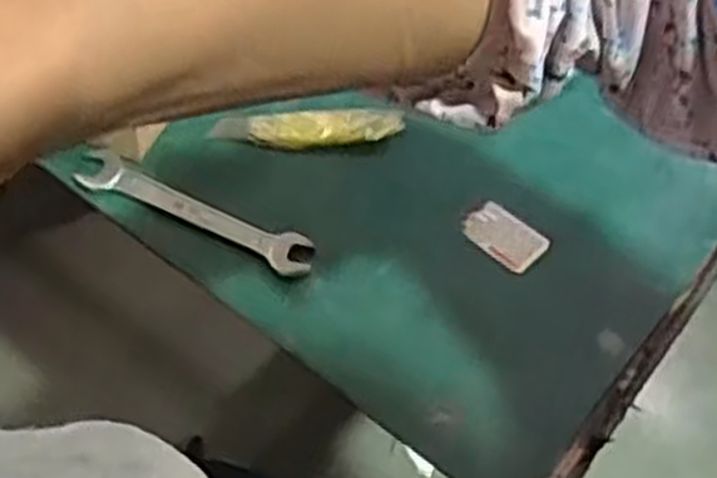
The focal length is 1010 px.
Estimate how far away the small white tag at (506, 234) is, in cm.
54.5
